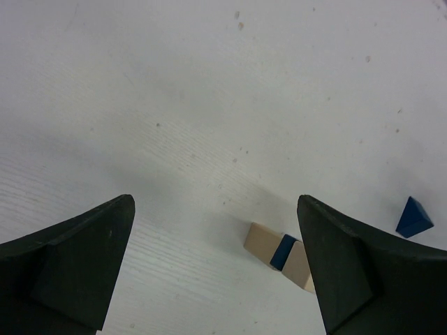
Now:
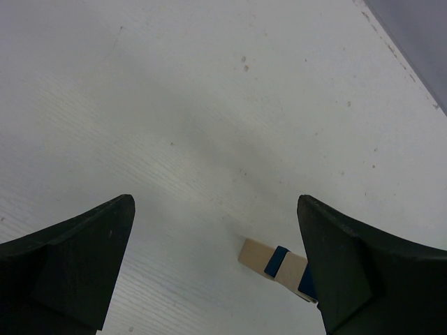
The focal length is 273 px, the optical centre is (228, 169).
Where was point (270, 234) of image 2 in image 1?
[279, 216]
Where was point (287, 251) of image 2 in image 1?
[295, 240]
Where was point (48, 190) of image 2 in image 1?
[22, 190]
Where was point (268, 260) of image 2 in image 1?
[274, 251]
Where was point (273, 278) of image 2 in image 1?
[280, 271]
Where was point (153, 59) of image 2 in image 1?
[126, 25]
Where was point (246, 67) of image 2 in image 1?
[240, 24]
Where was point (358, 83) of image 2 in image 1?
[379, 32]
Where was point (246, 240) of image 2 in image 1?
[252, 225]
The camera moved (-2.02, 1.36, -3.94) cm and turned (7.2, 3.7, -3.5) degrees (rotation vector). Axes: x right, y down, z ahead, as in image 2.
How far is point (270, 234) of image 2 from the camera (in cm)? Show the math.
In image 1: (279, 216)
Lens distortion: small
With the camera's turn undone = (279, 216) rotated by (-7.2, -3.7, 3.5) degrees = (258, 254)
Shift in y = 254 - 234 = 20 px
Pixels from centre = 254 - 169 = 85 px
Depth = (focal length * move down - pixels from centre * move ahead) / shift = (273 * 1.36 - 85 * (-3.94)) / 20 = (371.28 - (-334.9)) / 20 = 706.18 / 20 = 35.3 cm
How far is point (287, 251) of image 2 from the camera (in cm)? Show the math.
In image 1: (295, 240)
Lens distortion: small
With the camera's turn undone = (295, 240) rotated by (-7.2, -3.7, 3.5) degrees = (273, 280)
Shift in y = 280 - 251 = 29 px
Pixels from centre = 280 - 169 = 111 px
Depth = (focal length * move down - pixels from centre * move ahead) / shift = (273 * 1.36 - 111 * (-3.94)) / 29 = (371.28 - (-437.34)) / 29 = 808.62 / 29 = 27.9 cm
